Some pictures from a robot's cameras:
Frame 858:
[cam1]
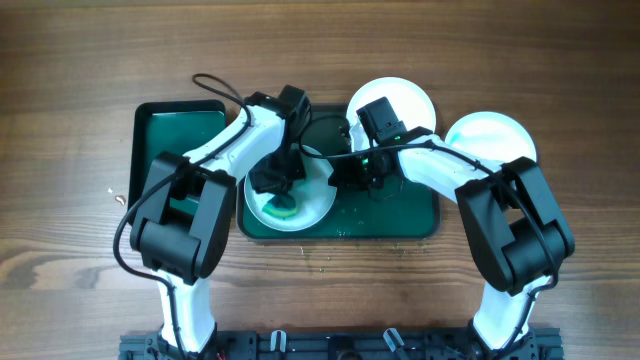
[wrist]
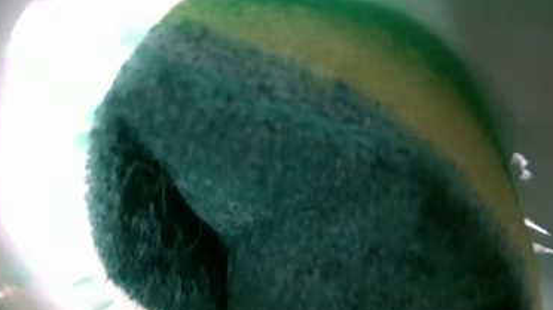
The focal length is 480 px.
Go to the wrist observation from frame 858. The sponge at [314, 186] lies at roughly 3 inches from the camera.
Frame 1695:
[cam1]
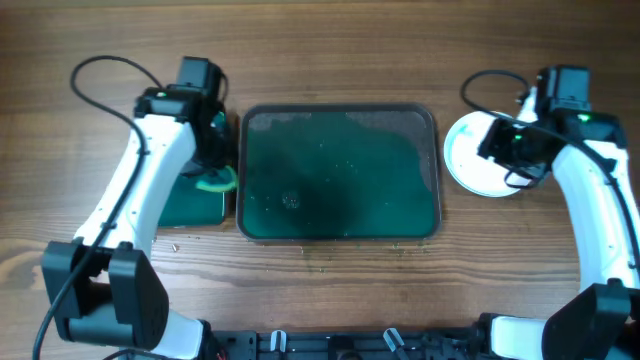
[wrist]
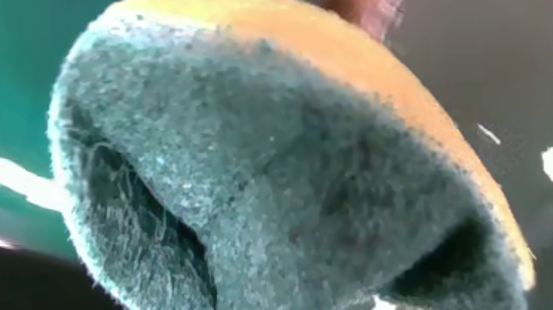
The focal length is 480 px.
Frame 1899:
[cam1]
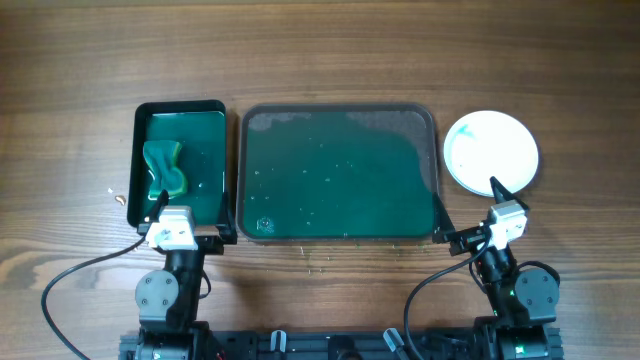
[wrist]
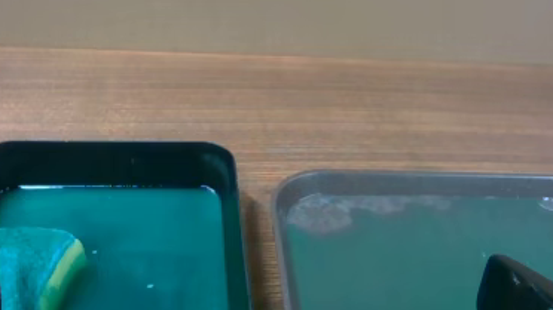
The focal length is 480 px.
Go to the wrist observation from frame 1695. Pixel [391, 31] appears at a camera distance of 8 inches.
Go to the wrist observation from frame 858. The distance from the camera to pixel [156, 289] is 3 inches.
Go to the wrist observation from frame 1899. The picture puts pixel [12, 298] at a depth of 9 inches.
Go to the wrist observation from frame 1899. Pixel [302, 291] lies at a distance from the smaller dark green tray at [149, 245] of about 4 inches.
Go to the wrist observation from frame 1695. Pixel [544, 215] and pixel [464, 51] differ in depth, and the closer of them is pixel [464, 51].
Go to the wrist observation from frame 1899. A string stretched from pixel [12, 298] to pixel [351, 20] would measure 19 inches.
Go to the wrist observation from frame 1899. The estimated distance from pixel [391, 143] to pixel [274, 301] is 9 inches.
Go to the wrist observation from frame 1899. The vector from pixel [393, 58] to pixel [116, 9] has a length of 14 inches.
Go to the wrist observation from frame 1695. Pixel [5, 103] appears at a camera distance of 8 inches.
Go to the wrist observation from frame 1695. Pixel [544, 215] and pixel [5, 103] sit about 9 inches from each other.
